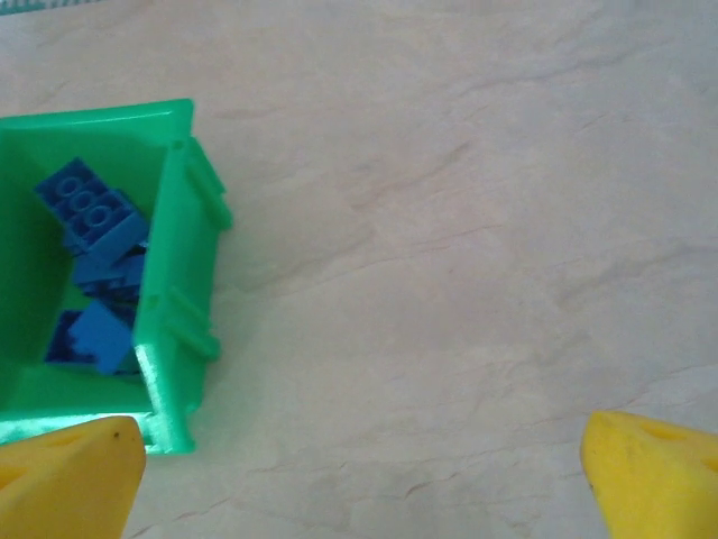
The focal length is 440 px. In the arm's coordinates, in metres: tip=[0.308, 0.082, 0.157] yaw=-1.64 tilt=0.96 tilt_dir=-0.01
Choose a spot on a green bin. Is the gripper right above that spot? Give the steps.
Green bin: pixel (140, 146)
Where the gripper would land: (384, 480)
Offset right in the image ~ -0.136 m
Offset up in the image ~ 0.177 m
Image right, in the arm's axes = (cos(yaw), sin(yaw)) = (cos(-1.64), sin(-1.64)) = (-0.069, -0.998)
Image up, in the arm's axes = (-sin(yaw), cos(yaw)) = (0.998, -0.069)
Move = offset right * image right + offset up * image up = -0.136 * (-0.069, -0.998) + 0.177 * (0.998, -0.069) = (0.186, 0.124) m
Target = tip + move = (0.308, 0.082) + (0.186, 0.124) = (0.494, 0.206) m
Distance to move = sqrt(0.186**2 + 0.124**2) = 0.224 m
Lined up (within 0.02 m)? 0.224 >= 0.02, so no
